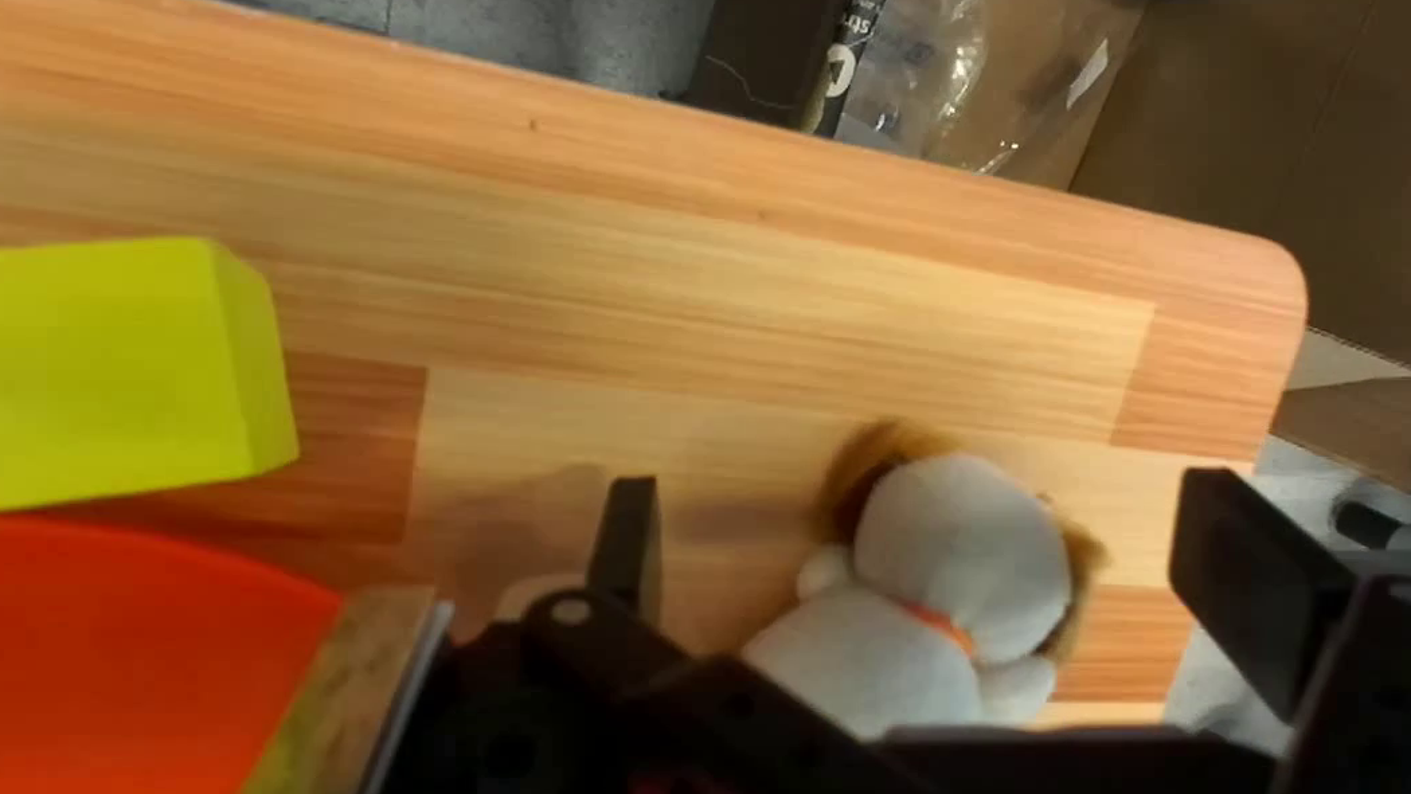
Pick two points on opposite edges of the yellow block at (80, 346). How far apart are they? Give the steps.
Real size ≈ 2.8 cm
Edges: (67, 244), (99, 497)
Size in pixels = sqrt((99 - 67)^2 + (497 - 244)^2) = 255 px
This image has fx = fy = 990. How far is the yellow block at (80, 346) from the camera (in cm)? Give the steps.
Distance = focal length * real size / size in pixels = 990 * 2.8 / 255 = 10.9 cm
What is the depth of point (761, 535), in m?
0.181
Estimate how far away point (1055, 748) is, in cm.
9.5
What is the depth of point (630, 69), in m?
0.700
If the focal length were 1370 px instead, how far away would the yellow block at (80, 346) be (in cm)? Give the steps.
Distance = focal length * real size / size in pixels = 1370 * 2.8 / 255 = 15.0 cm
